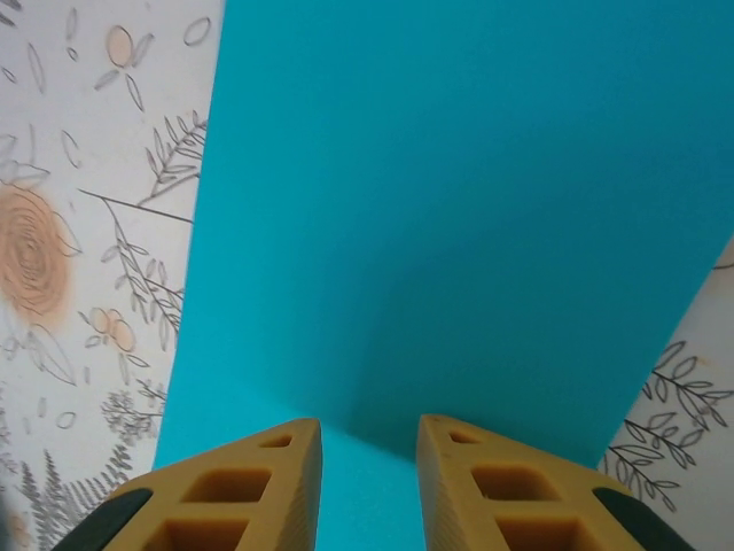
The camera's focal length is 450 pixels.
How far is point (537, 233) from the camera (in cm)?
7.7
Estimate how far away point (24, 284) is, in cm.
14.9
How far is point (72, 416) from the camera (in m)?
0.15
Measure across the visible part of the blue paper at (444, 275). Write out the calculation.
Physical size: about 10.4 cm
Edge pixels: (188, 275), (703, 275)
Size in the image = 703 - 188 = 515 px
